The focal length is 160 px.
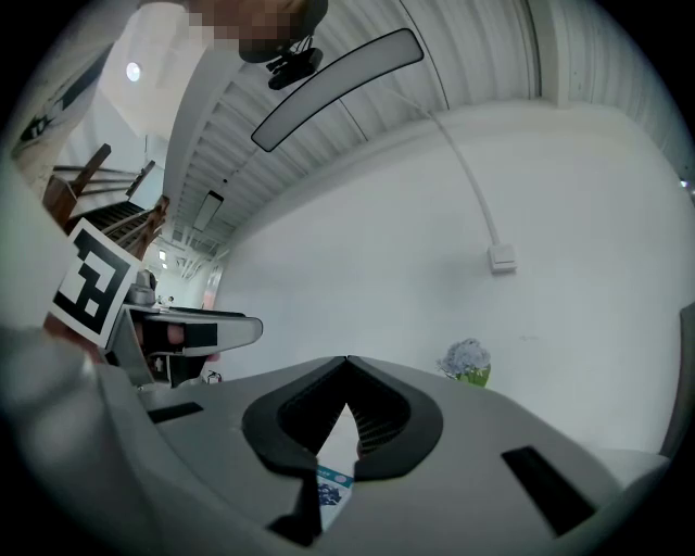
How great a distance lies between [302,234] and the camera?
1153 millimetres

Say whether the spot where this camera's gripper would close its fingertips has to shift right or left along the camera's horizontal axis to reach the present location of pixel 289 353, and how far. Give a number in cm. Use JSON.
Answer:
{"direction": "left", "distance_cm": 31.7}

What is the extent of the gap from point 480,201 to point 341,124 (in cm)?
120.1

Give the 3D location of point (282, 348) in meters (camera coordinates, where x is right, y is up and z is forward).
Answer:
(-0.380, -0.425, 0.894)

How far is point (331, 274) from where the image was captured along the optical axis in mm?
856

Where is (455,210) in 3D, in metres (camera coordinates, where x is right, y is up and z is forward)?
(0.448, 0.274, 0.579)

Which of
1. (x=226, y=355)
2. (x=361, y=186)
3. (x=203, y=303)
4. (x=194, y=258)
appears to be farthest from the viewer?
(x=194, y=258)

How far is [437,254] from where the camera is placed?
0.579 meters

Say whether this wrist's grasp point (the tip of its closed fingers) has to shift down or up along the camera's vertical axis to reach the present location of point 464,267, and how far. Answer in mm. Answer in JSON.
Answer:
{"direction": "up", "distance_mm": 84}

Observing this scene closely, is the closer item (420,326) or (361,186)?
(420,326)

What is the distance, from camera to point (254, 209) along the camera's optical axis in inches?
83.99

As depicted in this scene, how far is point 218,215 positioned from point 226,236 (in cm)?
49.0

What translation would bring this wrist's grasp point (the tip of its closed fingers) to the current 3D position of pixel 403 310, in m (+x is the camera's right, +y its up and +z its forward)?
(0.218, -0.073, 0.483)

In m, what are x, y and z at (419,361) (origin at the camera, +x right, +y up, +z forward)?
(0.248, -0.288, 0.496)

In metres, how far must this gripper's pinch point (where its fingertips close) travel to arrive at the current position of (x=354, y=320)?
0.603

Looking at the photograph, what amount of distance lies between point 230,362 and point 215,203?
5.796ft

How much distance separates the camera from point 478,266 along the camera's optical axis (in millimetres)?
478

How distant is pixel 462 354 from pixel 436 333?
0.239 meters

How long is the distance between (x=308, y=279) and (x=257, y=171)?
1.515m

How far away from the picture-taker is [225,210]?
2.145 m

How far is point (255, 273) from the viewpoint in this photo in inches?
55.62

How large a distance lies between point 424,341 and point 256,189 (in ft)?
7.508

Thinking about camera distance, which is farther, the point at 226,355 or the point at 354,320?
the point at 226,355

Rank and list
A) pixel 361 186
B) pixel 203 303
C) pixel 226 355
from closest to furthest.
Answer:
pixel 361 186, pixel 226 355, pixel 203 303

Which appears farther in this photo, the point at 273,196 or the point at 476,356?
the point at 273,196

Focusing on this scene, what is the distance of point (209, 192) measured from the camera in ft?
4.594

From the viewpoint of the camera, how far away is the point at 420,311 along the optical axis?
1.812ft
